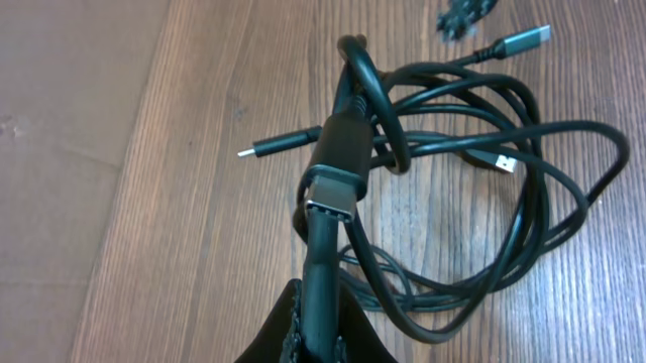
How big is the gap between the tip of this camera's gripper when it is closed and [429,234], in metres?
0.176

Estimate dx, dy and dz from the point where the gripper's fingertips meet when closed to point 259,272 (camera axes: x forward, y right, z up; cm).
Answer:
(20.5, -5.8, -4.9)

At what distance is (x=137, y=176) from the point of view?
40.7cm

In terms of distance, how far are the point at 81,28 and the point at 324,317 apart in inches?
19.05

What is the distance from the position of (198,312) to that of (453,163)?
27.0 cm

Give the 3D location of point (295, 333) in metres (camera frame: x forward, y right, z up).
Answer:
(0.066, -0.006, -0.031)

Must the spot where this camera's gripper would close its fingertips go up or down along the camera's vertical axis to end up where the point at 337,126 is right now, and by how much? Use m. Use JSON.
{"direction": "up", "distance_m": 0.048}

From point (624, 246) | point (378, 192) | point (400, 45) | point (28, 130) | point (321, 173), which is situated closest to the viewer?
point (321, 173)

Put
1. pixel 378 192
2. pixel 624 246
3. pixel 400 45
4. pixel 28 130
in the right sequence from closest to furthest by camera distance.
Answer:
1. pixel 624 246
2. pixel 378 192
3. pixel 400 45
4. pixel 28 130

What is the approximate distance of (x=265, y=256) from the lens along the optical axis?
302 mm

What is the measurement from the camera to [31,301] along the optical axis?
0.339 m

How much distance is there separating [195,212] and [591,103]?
1.192ft

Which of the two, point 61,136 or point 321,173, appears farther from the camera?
point 61,136

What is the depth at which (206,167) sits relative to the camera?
365 mm

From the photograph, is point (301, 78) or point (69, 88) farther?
point (69, 88)

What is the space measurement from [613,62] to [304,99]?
0.825ft

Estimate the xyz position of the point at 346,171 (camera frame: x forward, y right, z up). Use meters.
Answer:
(0.076, 0.005, 0.002)

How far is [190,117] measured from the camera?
0.400 m

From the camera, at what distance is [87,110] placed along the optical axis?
0.392 metres

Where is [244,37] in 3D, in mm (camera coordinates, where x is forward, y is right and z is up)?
(404, -98, 178)

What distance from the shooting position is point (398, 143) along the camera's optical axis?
9.4 cm

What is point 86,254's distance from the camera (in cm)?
38.7

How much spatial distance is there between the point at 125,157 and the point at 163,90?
0.102 meters

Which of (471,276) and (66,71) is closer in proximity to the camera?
(471,276)

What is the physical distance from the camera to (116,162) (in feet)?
1.386

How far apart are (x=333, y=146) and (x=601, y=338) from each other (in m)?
0.224

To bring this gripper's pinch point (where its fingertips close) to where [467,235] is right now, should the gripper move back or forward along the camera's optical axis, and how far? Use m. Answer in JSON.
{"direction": "forward", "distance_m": 0.145}
